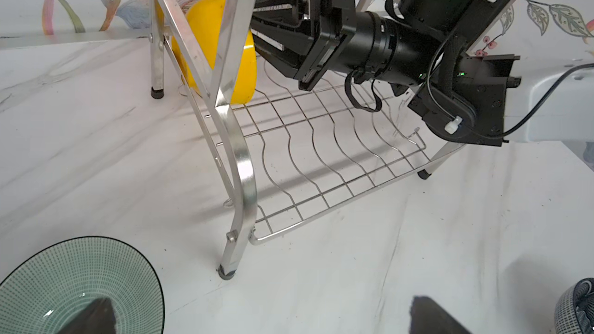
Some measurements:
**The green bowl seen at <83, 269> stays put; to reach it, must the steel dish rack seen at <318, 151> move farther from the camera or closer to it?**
Closer.

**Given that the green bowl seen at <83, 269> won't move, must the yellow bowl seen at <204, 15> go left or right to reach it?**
Left.

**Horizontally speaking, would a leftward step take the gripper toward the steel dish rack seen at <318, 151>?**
No.

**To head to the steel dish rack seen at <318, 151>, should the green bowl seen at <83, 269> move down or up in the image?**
Up.

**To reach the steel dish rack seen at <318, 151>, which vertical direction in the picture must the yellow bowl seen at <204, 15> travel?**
Down.

